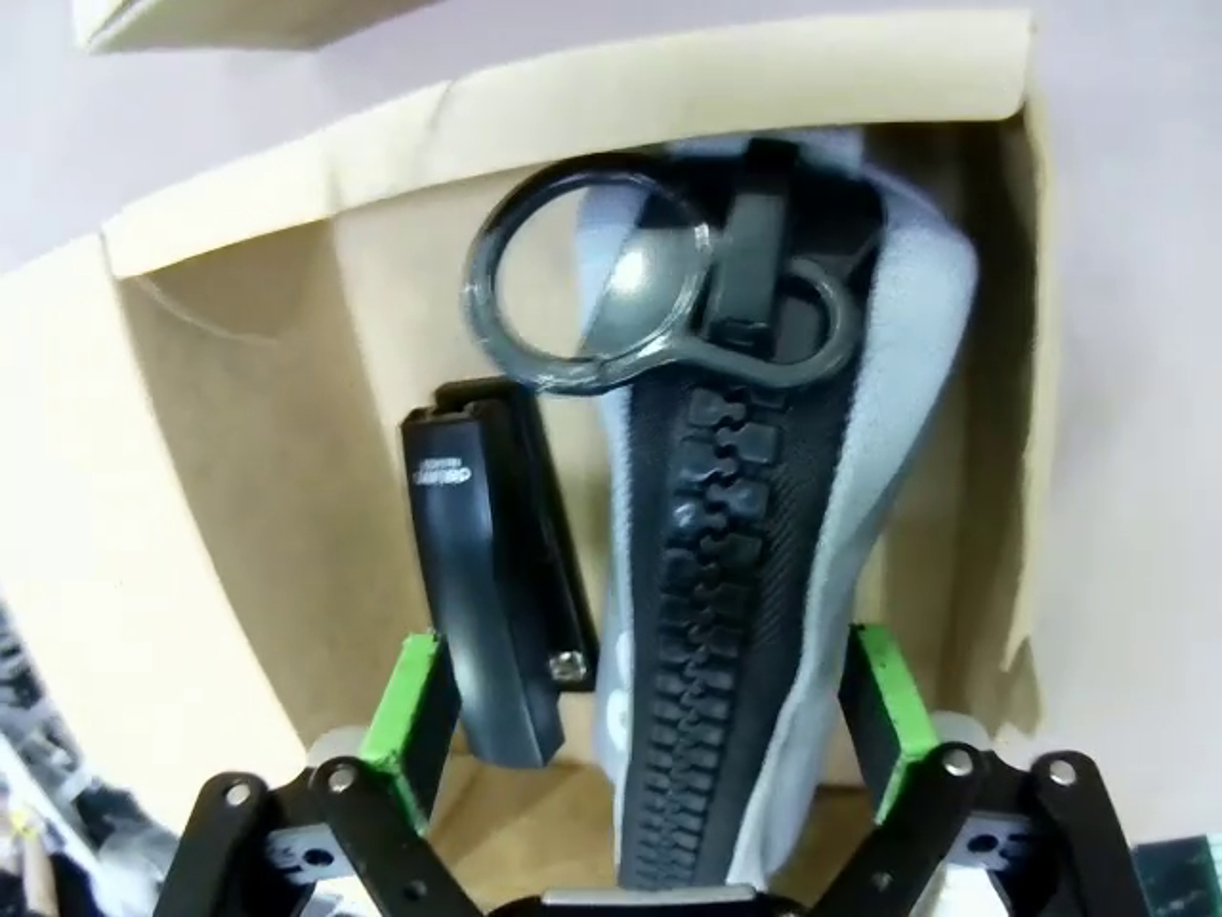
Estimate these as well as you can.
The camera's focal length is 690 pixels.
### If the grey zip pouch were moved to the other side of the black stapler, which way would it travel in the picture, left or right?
Left

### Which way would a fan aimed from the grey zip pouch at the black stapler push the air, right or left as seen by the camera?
Left

